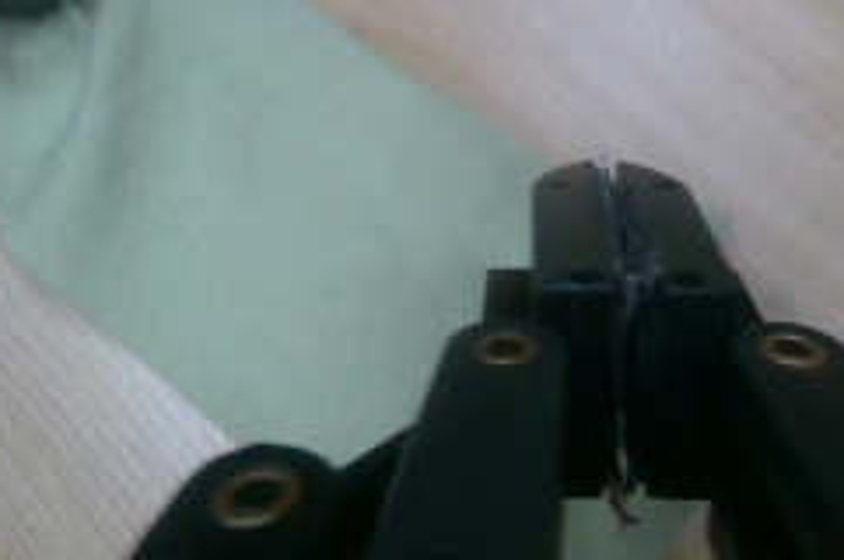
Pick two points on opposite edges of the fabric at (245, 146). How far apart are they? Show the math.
True span ≈ 7.7 cm
Opposite edges: (120, 337), (328, 22)
Apparent span = √((328 - 120)² + (337 - 22)²) = 377 px
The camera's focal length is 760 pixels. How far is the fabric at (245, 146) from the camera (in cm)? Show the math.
Depth = focal length · true span / apparent span = 760 · 7.7 / 377 = 15.5 cm
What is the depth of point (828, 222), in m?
0.15
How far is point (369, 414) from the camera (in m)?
0.14
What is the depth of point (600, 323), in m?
0.08
